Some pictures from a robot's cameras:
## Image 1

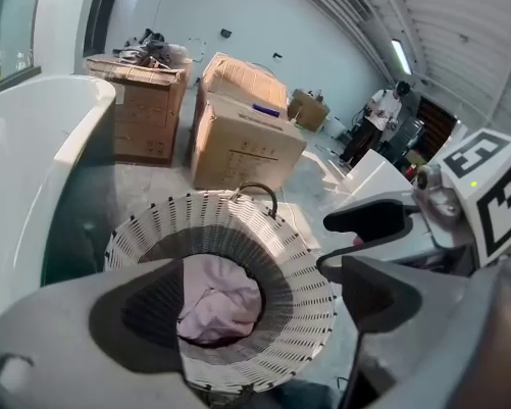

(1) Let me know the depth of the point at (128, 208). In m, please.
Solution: 0.63 m.
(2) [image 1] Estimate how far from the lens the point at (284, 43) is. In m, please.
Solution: 2.09 m.
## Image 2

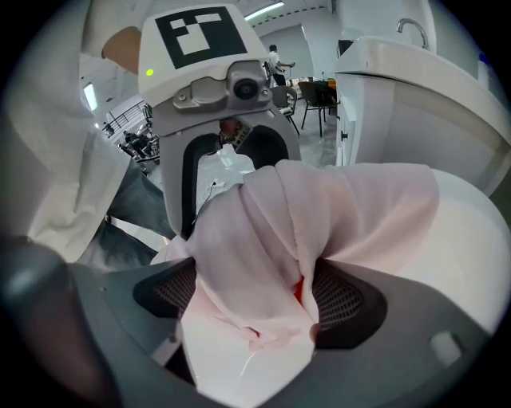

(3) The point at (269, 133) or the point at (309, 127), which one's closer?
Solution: The point at (269, 133).
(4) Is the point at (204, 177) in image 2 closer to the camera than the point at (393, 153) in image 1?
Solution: Yep.
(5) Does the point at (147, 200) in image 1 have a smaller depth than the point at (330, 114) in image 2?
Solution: Yep.
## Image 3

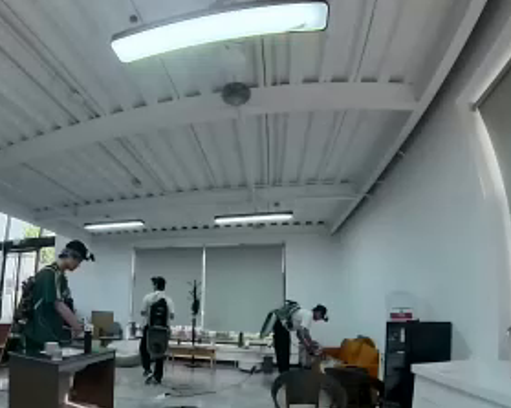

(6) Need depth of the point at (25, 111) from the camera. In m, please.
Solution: 2.07 m.
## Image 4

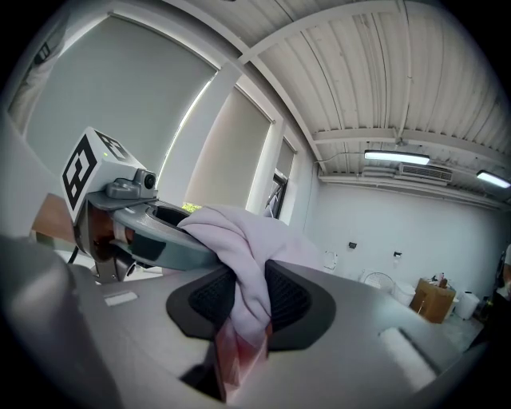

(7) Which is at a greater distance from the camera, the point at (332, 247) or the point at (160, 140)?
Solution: The point at (332, 247).
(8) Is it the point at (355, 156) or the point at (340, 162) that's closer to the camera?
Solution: The point at (355, 156).
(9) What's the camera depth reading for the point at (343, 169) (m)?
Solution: 2.80 m.
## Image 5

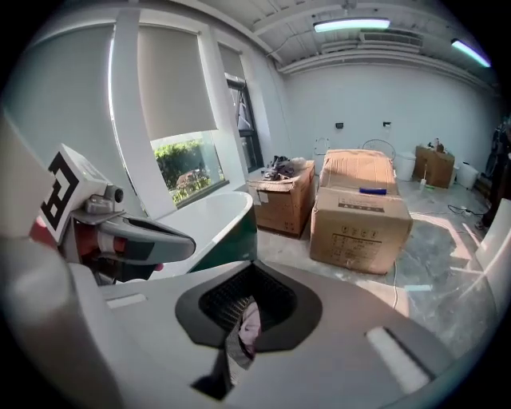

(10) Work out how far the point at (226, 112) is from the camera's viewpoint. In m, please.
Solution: 1.13 m.
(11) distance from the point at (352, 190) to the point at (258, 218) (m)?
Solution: 0.85 m.
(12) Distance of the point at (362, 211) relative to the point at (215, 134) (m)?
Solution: 1.63 m.
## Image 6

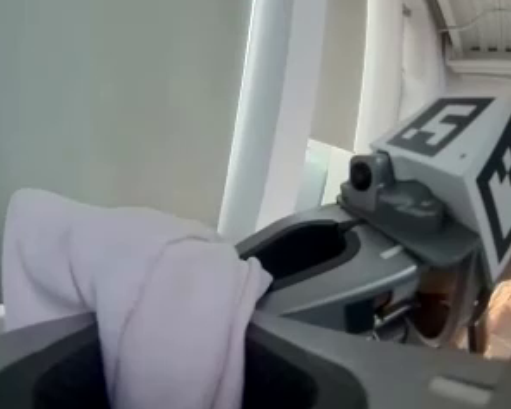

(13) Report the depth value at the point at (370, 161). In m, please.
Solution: 0.16 m.
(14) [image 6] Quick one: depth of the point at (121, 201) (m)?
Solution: 0.70 m.
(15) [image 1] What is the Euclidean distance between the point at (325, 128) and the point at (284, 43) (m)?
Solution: 2.64 m.
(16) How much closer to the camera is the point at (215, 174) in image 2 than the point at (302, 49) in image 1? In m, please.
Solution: 0.51 m.
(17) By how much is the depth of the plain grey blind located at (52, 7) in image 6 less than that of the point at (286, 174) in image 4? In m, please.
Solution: 1.79 m.
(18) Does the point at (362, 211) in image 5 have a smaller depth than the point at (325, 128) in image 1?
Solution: Yep.
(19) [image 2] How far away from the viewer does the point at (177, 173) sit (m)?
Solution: 0.10 m.
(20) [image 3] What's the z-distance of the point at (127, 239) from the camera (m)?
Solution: 4.46 m.
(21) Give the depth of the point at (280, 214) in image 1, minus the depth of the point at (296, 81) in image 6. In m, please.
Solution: 0.14 m.
